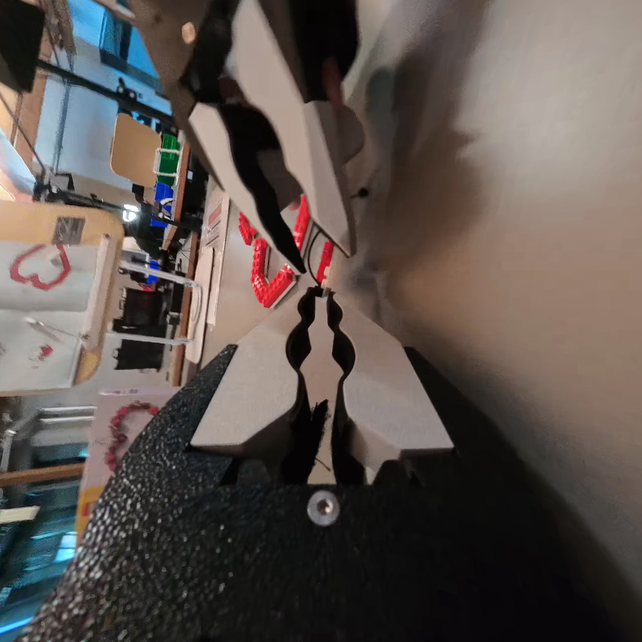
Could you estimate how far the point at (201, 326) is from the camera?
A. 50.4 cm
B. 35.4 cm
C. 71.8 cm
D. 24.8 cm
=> A
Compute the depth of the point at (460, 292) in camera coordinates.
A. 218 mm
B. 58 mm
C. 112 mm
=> C
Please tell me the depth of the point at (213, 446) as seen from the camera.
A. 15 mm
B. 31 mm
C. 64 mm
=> C
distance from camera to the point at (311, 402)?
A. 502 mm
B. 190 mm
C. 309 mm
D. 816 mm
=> B
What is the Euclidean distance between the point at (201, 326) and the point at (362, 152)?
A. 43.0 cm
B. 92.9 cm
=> A
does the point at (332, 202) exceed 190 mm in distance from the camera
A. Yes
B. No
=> B
